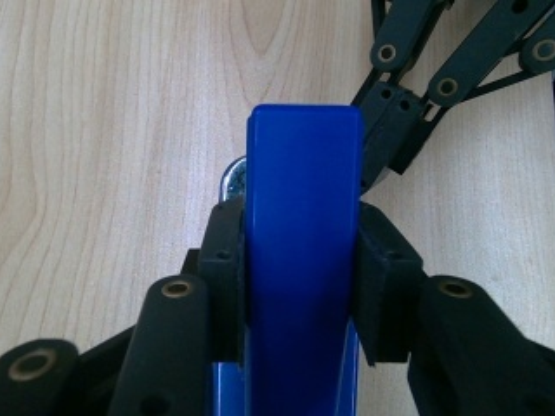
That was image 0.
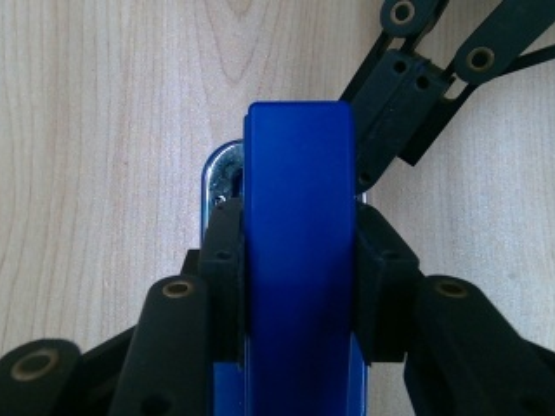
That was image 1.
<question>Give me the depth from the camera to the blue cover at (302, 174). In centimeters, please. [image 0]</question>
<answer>7</answer>
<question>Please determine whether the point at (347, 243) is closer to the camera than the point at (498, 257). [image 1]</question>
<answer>Yes.</answer>
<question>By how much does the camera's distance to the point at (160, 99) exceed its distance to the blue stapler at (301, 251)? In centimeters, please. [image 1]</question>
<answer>7</answer>
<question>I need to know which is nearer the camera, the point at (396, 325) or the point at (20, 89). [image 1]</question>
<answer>point at (396, 325)</answer>
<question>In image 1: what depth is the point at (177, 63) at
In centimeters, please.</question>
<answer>14</answer>
